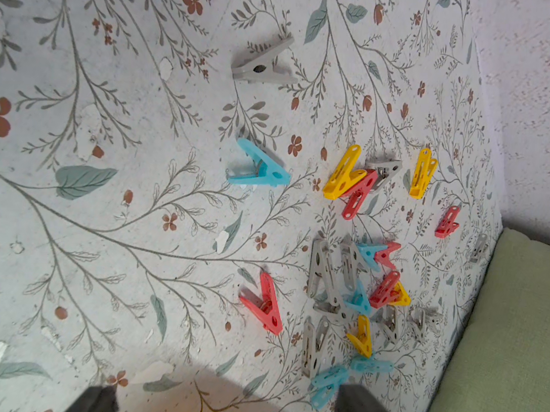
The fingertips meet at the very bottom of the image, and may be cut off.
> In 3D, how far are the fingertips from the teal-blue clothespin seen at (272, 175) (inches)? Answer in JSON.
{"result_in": 6.9}
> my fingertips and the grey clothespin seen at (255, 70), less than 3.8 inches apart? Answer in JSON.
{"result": false}
